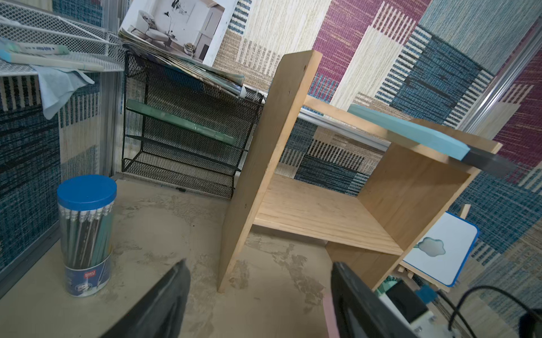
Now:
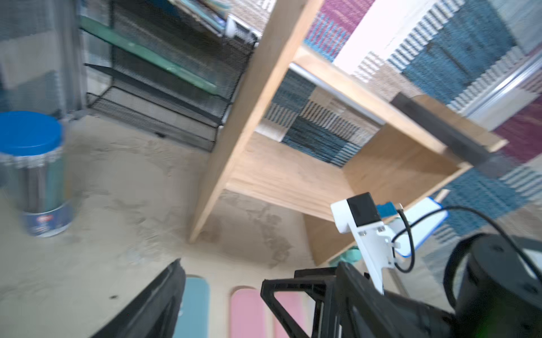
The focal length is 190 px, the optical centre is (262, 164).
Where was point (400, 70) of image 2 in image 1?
[388, 103]
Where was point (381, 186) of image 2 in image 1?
[400, 206]
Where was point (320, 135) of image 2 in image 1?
[329, 169]
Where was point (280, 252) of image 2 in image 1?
[312, 295]
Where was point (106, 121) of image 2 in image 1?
[134, 183]
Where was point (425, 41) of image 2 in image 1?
[403, 78]
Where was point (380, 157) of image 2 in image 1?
[391, 178]
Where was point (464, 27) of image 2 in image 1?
[432, 62]
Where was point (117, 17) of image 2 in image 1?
[149, 97]
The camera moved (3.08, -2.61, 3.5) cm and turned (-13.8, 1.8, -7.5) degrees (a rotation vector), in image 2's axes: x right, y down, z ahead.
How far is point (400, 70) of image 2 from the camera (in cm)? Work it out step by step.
In image 1: (388, 103)
Lens distortion: small, but non-square pixels can throw off triangulation
Depth ≈ 58.1 cm
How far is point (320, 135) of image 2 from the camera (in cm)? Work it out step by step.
In image 1: (329, 169)
Lens distortion: small
Corrected for the turn = (329, 169) rotated by (13.8, -1.8, 7.5) degrees = (325, 131)
Disparity in x = 325 - 320 = 5 px, too small to triangulate
Depth ≈ 71.9 cm
